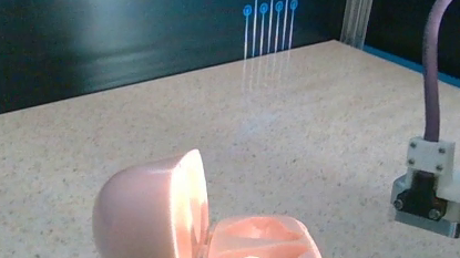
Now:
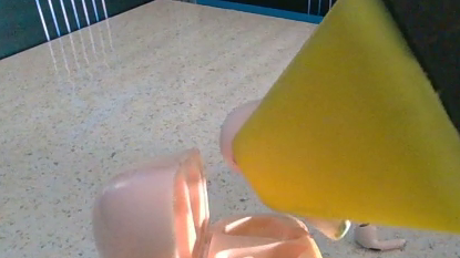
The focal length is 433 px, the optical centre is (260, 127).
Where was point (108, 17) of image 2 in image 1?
[290, 48]
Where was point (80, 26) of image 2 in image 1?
[269, 51]
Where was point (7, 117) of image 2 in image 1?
[218, 113]
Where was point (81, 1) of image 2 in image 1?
[275, 33]
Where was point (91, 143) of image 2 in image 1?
[278, 147]
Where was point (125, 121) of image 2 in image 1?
[303, 137]
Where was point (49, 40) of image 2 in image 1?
[245, 58]
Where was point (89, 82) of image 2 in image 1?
[276, 100]
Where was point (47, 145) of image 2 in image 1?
[247, 141]
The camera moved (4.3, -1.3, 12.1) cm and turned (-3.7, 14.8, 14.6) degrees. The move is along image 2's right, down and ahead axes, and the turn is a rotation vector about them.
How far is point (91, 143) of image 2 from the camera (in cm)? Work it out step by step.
Match in image 1: (278, 147)
Lens distortion: small
With the camera's turn undone = (278, 147) rotated by (3.7, -14.8, -14.6) degrees = (167, 128)
Shift in x = 167 - 91 = 76 px
Pixels from centre = 167 - 260 = -93 px
Depth = (focal length · move right - pixels from centre · move ahead) / shift = (433 · 4.3 - (-93) · 12.1) / 76 = (1861.9 - (-1125.3)) / 76 = 2987.2 / 76 = 39.3 cm
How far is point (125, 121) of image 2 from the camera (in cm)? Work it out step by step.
Match in image 1: (303, 137)
Lens distortion: small
With the camera's turn undone = (303, 137) rotated by (3.7, -14.8, -14.6) degrees = (189, 112)
Shift in x = 189 - 125 = 64 px
Pixels from centre = 189 - 260 = -71 px
Depth = (focal length · move right - pixels from centre · move ahead) / shift = (433 · 4.3 - (-71) · 12.1) / 64 = (1861.9 - (-859.1)) / 64 = 2721 / 64 = 42.5 cm
